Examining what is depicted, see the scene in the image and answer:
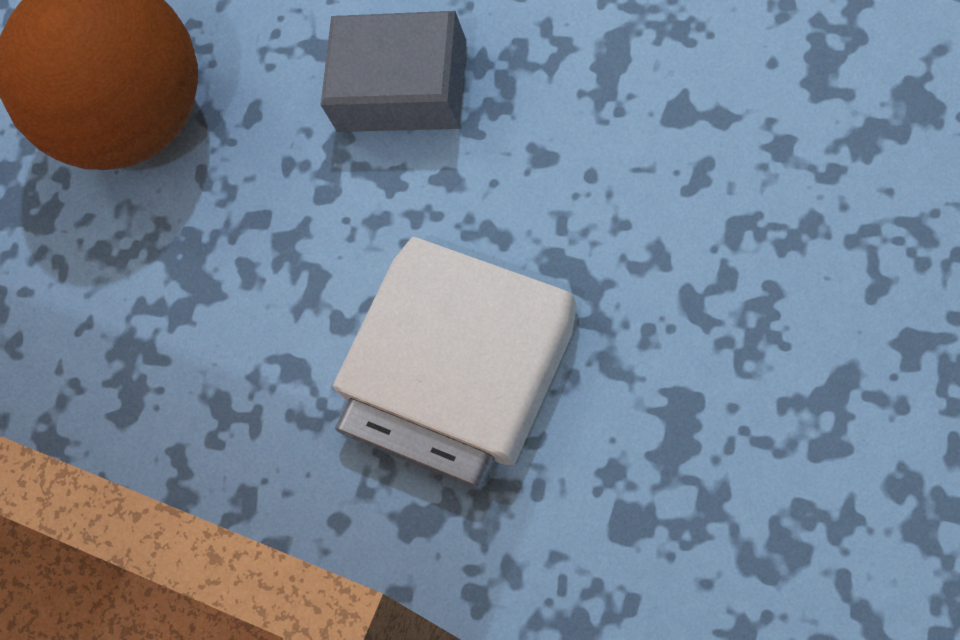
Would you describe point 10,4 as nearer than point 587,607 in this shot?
No

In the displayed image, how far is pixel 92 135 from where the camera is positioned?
28.7 cm

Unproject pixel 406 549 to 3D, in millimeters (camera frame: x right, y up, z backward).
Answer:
(-15, -46, -274)

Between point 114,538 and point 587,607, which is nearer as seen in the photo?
point 114,538

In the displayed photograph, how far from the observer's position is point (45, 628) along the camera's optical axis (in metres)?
0.280

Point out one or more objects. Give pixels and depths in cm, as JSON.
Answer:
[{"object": "ball", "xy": [97, 78], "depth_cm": 28.1}, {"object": "plug", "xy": [453, 362], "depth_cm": 27.5}]

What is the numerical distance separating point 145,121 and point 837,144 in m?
0.145

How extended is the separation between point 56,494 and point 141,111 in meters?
0.105

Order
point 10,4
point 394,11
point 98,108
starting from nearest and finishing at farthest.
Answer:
point 98,108, point 394,11, point 10,4

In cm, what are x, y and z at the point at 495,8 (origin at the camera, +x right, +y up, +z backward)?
(0.4, 7.1, -31.3)

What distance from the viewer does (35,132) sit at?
0.290 m

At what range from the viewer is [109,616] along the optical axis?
0.278m

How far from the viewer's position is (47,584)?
283 millimetres

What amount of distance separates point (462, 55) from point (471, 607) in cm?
12.1

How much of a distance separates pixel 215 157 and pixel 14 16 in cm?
5.2

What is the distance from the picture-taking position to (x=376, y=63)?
0.296m

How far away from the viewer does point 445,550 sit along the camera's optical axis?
10.74 inches

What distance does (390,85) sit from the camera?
294mm
